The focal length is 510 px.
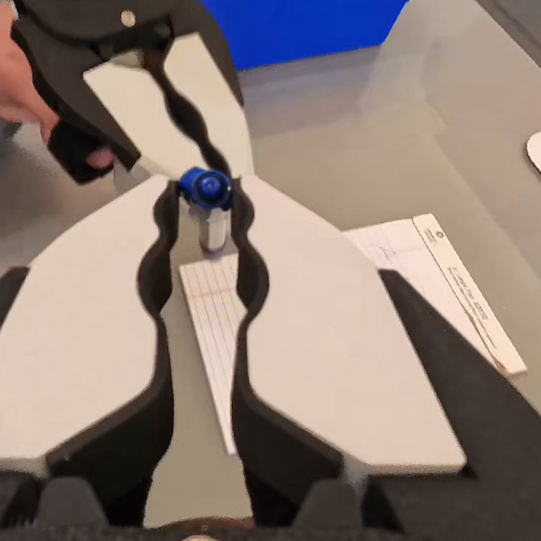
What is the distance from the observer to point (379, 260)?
1.273 ft

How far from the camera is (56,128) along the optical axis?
20.3cm

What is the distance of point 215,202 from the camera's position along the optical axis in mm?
121

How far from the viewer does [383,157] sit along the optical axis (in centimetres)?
44.4

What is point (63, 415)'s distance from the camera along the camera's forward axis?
0.067 metres

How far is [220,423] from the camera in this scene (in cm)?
31.2

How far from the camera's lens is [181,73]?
210 mm
